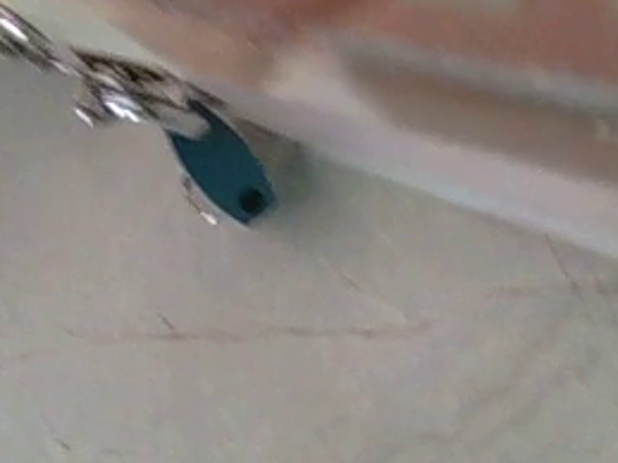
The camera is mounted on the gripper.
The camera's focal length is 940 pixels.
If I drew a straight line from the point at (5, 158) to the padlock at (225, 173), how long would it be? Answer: approx. 0.115 meters
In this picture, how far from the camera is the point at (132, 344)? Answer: approx. 0.205 meters
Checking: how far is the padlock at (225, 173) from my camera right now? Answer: approx. 0.170 meters
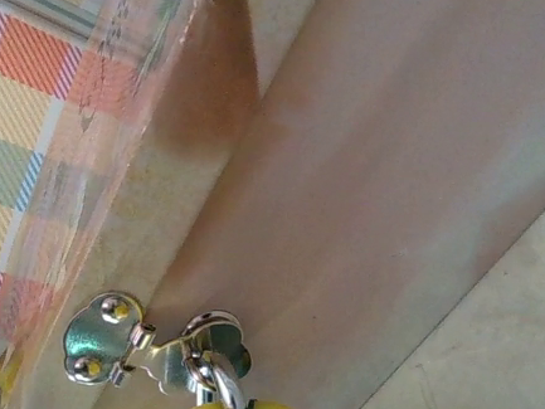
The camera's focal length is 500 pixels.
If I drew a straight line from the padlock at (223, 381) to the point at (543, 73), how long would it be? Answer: approx. 0.079 meters
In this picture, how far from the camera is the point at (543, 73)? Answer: approx. 0.093 meters
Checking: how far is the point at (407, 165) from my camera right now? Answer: approx. 0.094 meters
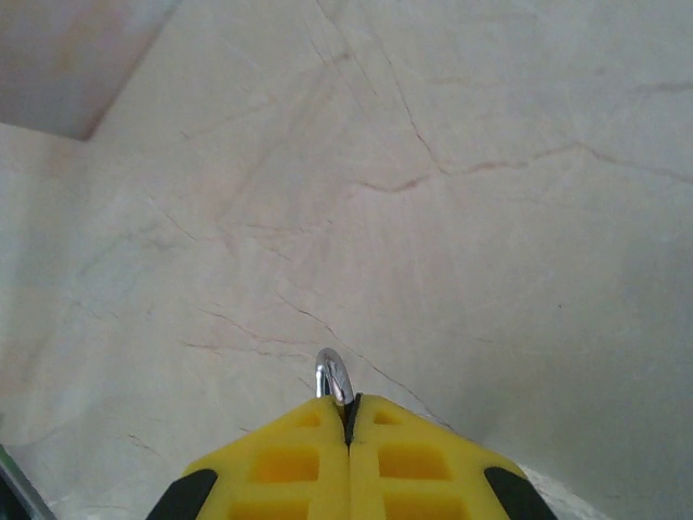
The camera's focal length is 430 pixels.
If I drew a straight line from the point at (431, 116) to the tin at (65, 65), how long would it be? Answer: approx. 0.202 meters
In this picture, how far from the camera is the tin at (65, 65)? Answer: approx. 0.219 meters
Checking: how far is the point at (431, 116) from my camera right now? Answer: approx. 0.128 meters
